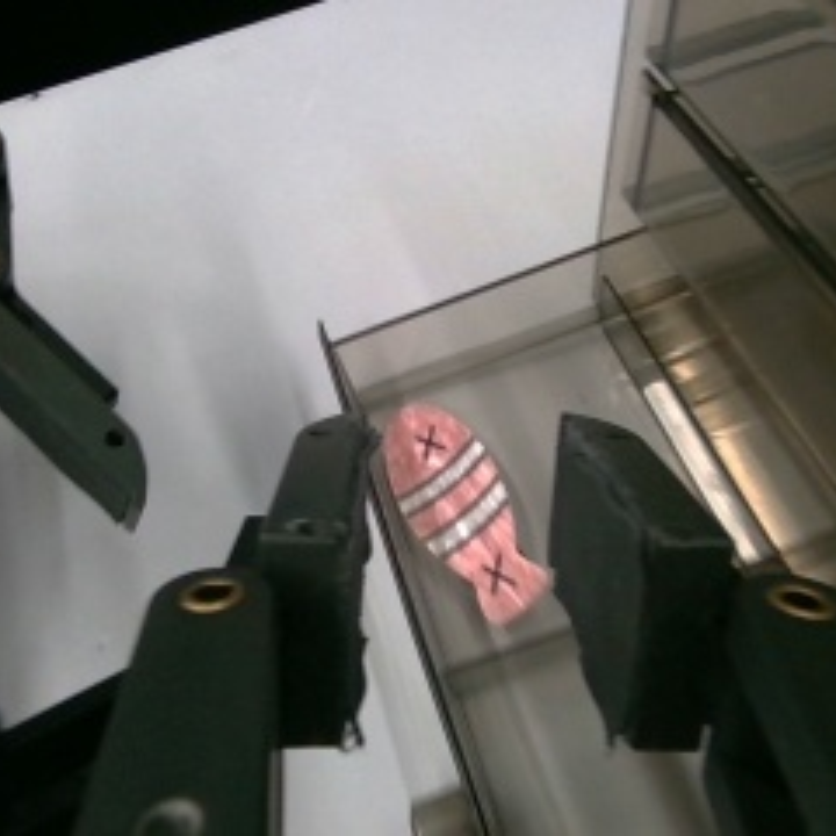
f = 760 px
At full length, the pink fish located at (444,478) measures close to 5.6 cm.
From the lens, the pink fish located at (444,478) is about 17.5 cm away.
Width-wise, the pink fish located at (444,478) comes in at 2.2 cm.
